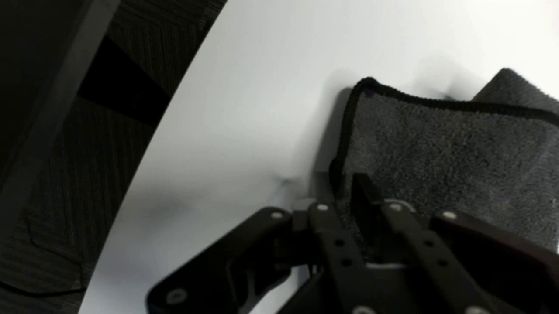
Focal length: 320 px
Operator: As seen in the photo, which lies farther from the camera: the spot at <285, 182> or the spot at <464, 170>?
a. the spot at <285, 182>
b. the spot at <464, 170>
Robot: a
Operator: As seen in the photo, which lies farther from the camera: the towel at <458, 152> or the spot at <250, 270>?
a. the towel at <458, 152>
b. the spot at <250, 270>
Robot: a
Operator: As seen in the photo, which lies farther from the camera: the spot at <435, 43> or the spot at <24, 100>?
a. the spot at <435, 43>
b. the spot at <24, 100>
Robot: a
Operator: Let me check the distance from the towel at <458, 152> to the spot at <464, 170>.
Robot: 1.0 centimeters
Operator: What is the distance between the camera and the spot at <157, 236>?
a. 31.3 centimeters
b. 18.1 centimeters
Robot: b
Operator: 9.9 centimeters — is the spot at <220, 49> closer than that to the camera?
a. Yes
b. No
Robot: b
